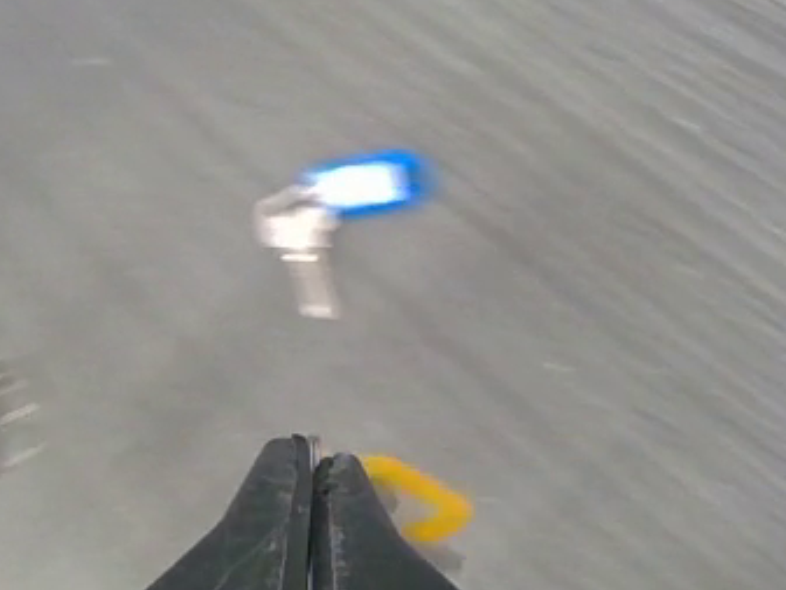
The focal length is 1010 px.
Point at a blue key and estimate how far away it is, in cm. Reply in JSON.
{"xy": [376, 183], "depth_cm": 36.9}
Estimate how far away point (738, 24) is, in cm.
35.1
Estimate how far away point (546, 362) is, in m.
0.334
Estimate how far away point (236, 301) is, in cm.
37.6
